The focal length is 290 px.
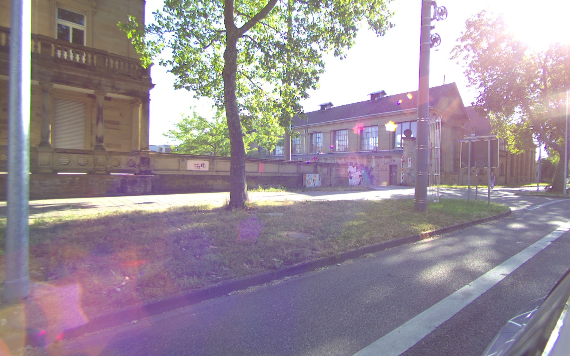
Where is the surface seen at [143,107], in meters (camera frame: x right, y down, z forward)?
(-5.87, -2.75, 12.53)

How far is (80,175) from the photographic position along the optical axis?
11021 millimetres

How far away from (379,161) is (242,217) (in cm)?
2522

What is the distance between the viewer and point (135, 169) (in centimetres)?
1238

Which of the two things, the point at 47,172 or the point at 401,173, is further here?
the point at 401,173

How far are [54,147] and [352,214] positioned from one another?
40.1ft

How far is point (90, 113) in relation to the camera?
42.2ft

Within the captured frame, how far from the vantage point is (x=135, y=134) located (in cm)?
1392

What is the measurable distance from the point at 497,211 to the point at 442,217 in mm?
3549

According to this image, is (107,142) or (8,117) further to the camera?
(107,142)

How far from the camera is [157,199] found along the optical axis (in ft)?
35.6

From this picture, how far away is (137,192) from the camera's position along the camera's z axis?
486 inches

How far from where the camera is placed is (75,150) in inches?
433

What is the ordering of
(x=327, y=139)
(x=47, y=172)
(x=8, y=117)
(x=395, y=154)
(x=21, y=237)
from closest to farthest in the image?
1. (x=21, y=237)
2. (x=47, y=172)
3. (x=8, y=117)
4. (x=395, y=154)
5. (x=327, y=139)

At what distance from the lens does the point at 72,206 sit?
337 inches

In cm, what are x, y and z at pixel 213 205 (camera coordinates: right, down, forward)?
(-221, 95, 959)

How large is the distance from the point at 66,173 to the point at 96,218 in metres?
5.59

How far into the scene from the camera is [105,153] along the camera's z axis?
11657mm

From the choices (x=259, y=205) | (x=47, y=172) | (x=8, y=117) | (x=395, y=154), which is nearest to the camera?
(x=259, y=205)

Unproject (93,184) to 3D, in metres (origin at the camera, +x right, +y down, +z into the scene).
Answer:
(-7.23, 0.36, 11.34)

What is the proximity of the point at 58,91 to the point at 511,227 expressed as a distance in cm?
1681

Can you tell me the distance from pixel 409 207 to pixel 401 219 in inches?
135
